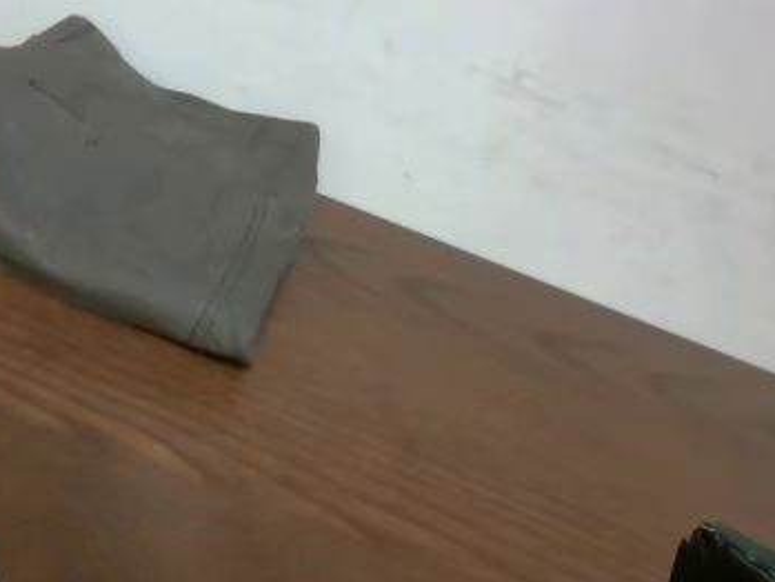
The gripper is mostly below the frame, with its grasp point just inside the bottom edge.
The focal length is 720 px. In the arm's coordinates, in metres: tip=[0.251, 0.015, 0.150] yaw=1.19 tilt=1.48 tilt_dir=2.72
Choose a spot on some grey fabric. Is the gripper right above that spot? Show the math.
Grey fabric: pixel (12, 154)
Going straight down, the gripper lands: below the picture
Offset right in the picture ≈ -0.150 m
Offset up in the picture ≈ 0.336 m
Picture right, in the arm's axes = (cos(yaw), sin(yaw)) = (cos(1.19), sin(1.19)) = (0.372, 0.928)
Picture up, in the arm's axes = (-sin(yaw), cos(yaw)) = (-0.928, 0.372)
Move = offset right × picture right + offset up × picture up = -0.150 × (0.372, 0.928) + 0.336 × (-0.928, 0.372) = (-0.368, -0.014) m
Target = tip + move = (0.251, 0.015) + (-0.368, -0.014) = (-0.117, 0.001) m
Distance to move = √((-0.368)² + (-0.014)²) = 0.368 m
Lined up (within 0.02 m)? 0.368 ≥ 0.02, so no
